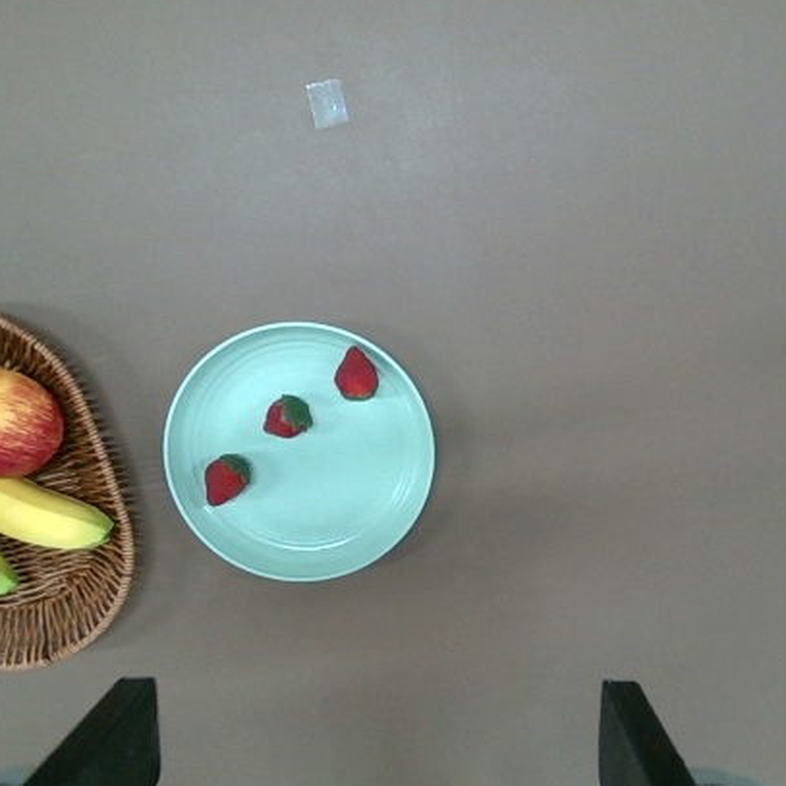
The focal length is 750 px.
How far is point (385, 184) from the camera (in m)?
0.536
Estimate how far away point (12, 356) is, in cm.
52.8
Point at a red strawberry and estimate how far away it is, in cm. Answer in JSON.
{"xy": [356, 377], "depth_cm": 54.0}
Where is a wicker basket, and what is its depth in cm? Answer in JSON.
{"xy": [68, 597], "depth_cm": 57.6}
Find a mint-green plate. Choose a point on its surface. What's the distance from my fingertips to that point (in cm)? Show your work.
Where the fingertips would meet: at (381, 697), depth ≈ 16.4 cm
Mint-green plate: at (335, 497), depth ≈ 57.7 cm
Forward = object depth − fingertip depth = 57.7 − 16.4 = 41.3 cm
Right of the fingertips ≈ -6.2 cm
Down from the fingertips ≈ 0.2 cm
Straight-line distance = √(forward² + right² + down²) = √(41.3² + (-6.2)² + 0.2²) = 41.8 cm
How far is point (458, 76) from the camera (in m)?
0.523
